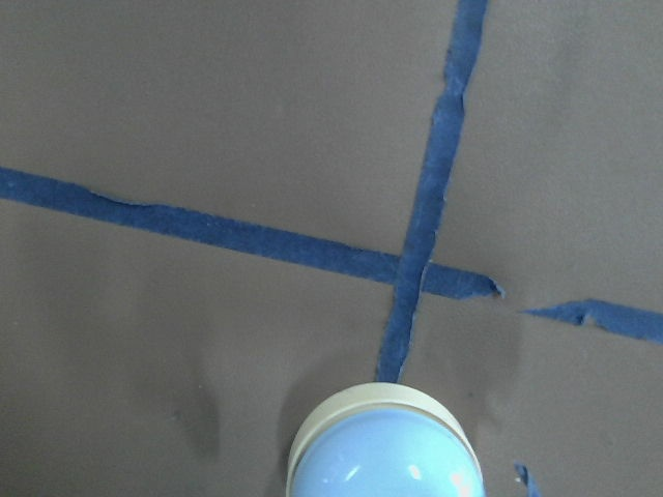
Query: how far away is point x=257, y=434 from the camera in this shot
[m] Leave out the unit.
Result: 0.166
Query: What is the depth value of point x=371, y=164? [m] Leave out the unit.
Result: 0.157
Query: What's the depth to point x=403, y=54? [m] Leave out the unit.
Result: 0.153
